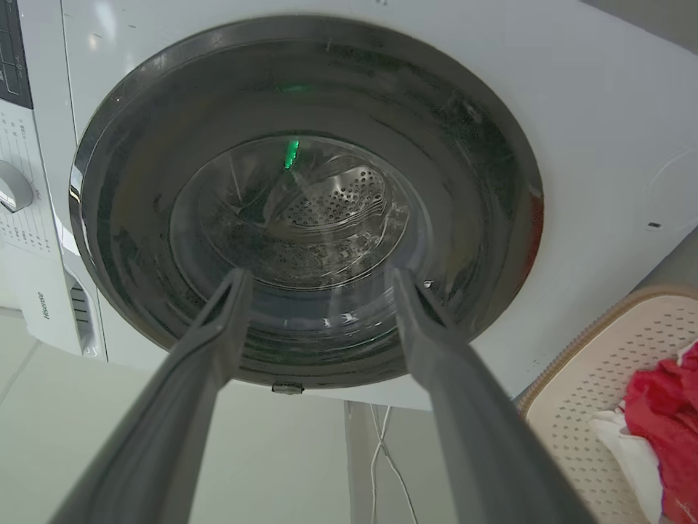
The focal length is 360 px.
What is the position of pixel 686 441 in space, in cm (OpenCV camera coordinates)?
(35.3, 18.8, 38.9)

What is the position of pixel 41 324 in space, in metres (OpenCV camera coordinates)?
(-0.468, 0.096, 0.499)

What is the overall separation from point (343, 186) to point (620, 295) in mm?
438

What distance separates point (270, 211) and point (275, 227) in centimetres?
2.6

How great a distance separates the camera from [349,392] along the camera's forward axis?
1.980ft

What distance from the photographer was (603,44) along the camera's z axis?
1.082ft

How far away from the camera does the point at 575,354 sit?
456 millimetres

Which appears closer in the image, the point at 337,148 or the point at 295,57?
the point at 295,57

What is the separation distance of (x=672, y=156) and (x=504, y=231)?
215 millimetres

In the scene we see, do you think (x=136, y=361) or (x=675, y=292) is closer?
(x=675, y=292)

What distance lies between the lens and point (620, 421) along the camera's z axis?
1.590 feet

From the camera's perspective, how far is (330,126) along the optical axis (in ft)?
1.012

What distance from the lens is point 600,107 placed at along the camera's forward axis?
1.205ft

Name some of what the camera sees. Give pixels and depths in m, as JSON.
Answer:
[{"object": "basket", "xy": [603, 363], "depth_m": 0.466}]

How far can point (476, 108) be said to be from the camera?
0.306 m

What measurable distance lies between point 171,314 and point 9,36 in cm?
32.7

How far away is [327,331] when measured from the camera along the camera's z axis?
0.538 metres

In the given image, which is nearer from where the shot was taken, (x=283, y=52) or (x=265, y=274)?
(x=283, y=52)
